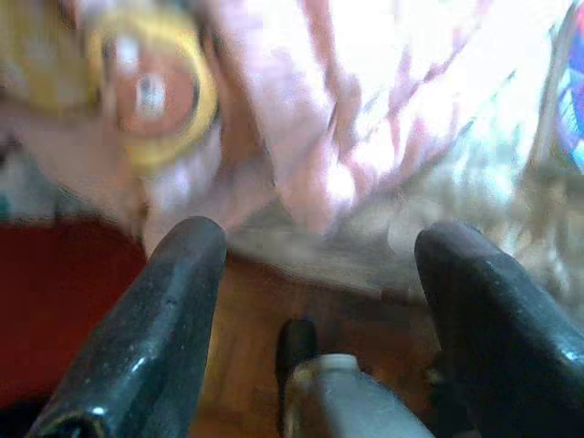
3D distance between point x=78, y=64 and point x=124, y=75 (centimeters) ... 3.1
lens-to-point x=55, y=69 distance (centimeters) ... 19.1
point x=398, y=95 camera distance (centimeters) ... 24.0
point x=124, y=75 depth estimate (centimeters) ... 17.6
